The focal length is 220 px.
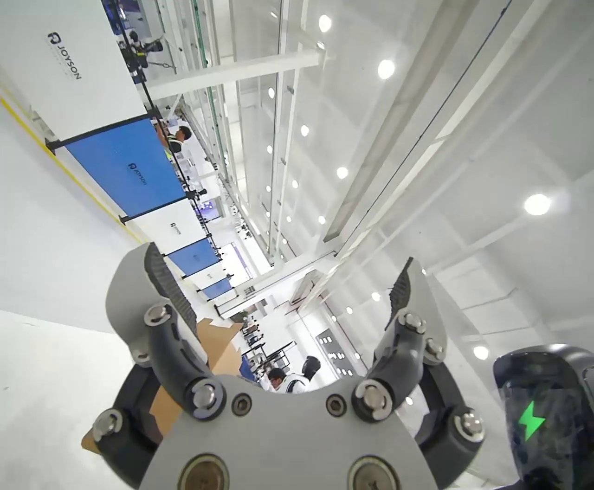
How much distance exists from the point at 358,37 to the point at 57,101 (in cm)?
487.1

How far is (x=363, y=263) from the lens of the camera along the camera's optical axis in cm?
791.4

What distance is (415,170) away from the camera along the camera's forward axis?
519.4 centimetres

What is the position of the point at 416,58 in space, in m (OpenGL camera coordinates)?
(2.339, 3.554, -3.839)

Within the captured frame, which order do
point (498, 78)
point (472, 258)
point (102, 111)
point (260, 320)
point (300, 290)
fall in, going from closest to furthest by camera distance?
point (102, 111) < point (498, 78) < point (472, 258) < point (260, 320) < point (300, 290)

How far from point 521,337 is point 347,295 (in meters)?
5.477

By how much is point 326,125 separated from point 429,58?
8.096 ft

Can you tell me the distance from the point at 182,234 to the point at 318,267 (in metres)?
5.231

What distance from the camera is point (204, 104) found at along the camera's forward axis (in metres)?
6.204

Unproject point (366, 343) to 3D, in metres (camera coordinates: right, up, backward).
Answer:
(2.972, -3.567, -8.480)

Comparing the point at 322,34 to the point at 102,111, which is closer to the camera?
the point at 102,111

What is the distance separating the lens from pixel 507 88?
3.641 m

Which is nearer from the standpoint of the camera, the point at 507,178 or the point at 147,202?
the point at 147,202

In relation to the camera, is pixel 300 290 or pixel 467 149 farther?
pixel 300 290

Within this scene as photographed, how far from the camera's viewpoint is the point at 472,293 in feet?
16.855

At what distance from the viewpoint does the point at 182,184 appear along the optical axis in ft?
10.920

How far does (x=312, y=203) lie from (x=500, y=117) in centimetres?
504.4

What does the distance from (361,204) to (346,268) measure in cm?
290.5

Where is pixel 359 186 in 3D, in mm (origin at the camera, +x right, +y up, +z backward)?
(2104, 1939, -6624)

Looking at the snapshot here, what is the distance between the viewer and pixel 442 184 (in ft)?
16.589

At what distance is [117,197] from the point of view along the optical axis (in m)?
2.873

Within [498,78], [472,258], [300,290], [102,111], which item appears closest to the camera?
[102,111]

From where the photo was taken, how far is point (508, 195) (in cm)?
401.9
